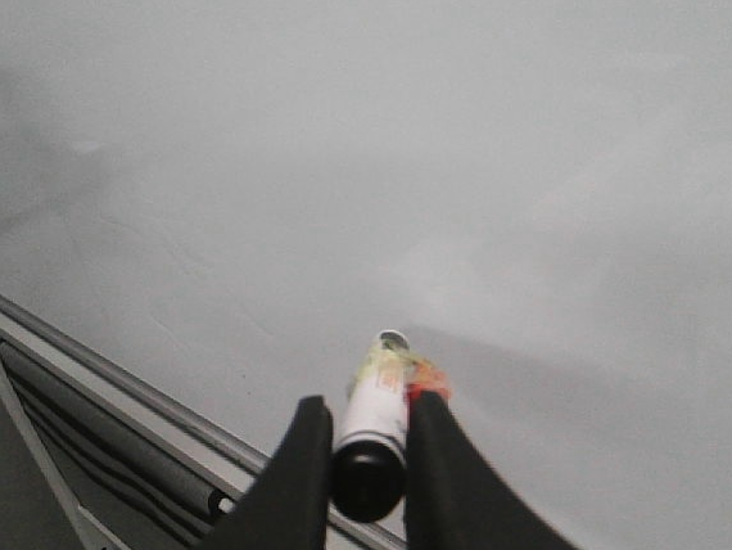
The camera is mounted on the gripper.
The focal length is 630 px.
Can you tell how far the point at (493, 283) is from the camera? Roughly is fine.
Roughly 21 centimetres
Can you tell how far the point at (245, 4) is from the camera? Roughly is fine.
Roughly 23 centimetres
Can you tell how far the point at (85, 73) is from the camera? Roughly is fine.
Roughly 32 centimetres
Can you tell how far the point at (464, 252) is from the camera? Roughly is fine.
Roughly 22 centimetres
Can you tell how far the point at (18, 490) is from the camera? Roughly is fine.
Roughly 104 centimetres
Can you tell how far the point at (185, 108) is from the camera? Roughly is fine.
Roughly 28 centimetres
